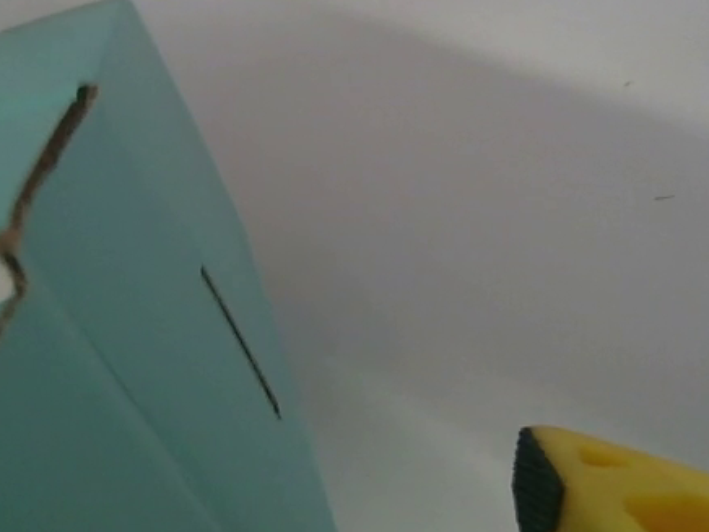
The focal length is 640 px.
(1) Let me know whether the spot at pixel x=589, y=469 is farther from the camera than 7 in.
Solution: No.
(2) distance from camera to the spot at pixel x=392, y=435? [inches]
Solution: 9.7
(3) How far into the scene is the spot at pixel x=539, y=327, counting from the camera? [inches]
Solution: 9.7
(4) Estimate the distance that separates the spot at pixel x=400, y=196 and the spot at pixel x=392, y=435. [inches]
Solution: 4.1
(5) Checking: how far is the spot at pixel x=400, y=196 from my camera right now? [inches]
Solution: 11.3
